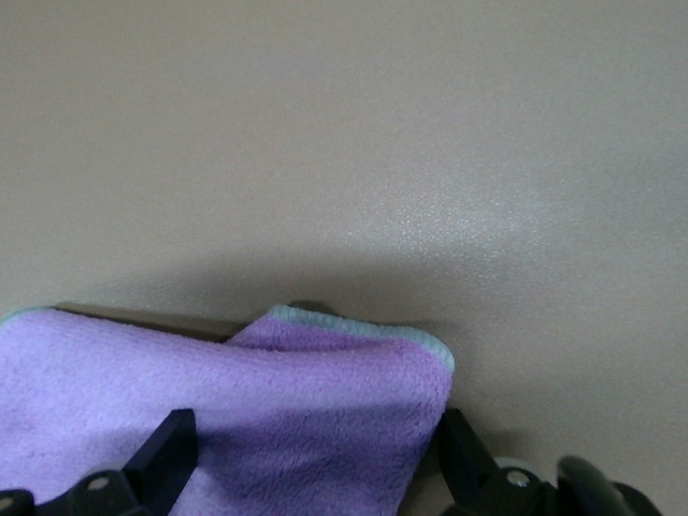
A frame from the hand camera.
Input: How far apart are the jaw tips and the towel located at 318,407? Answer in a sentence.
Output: The distance from the fingertips to the towel located at 318,407 is 31 millimeters.
